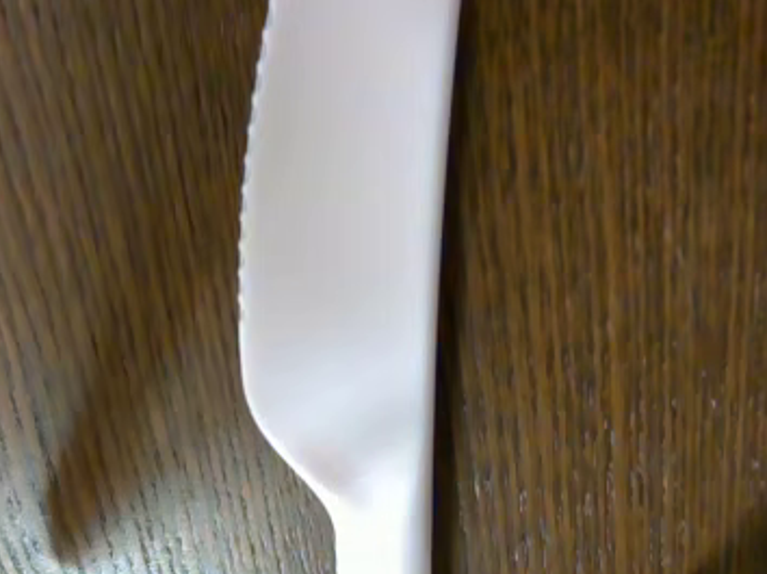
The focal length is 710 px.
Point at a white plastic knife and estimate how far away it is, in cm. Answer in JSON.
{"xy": [354, 72], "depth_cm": 7.0}
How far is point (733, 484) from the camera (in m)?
0.09
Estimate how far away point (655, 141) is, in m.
0.07
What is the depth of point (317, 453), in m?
0.09
